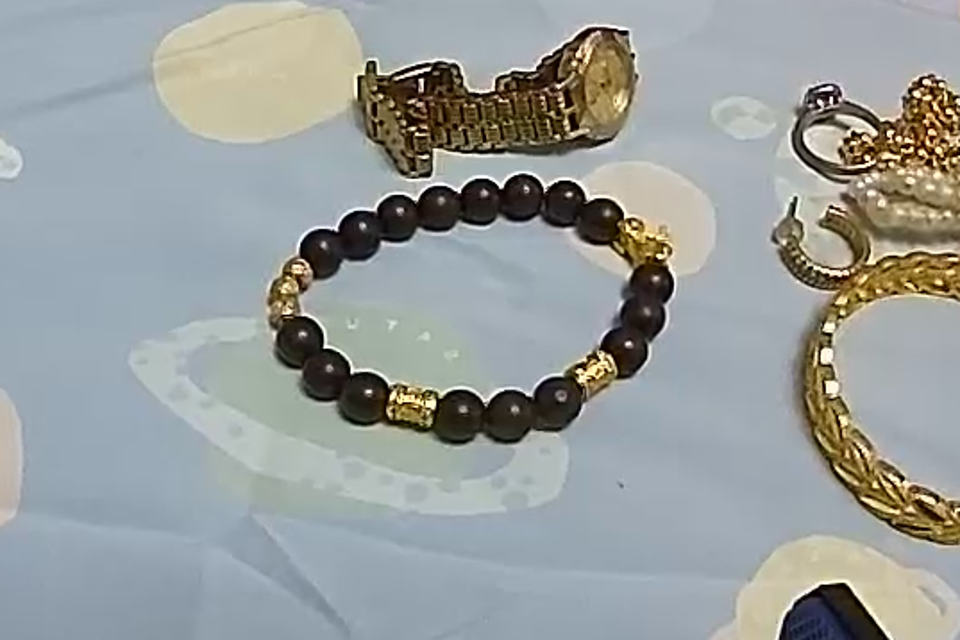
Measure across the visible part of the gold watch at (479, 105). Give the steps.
Actual size ~ 5.7 cm
Edge pixels: (363, 123), (637, 81)
Apparent size = sqrt((637 - 363)**2 + (123 - 81)**2) = 277 px
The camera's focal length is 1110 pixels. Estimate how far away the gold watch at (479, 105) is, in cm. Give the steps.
Distance from the camera = focal length * actual size / apparent size = 1110 * 5.7 / 277 = 22.8 cm
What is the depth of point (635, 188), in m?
0.211
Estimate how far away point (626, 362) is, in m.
0.182
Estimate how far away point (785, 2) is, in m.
0.248
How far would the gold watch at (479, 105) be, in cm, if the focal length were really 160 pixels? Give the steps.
Distance from the camera = focal length * actual size / apparent size = 160 * 5.7 / 277 = 3.3 cm
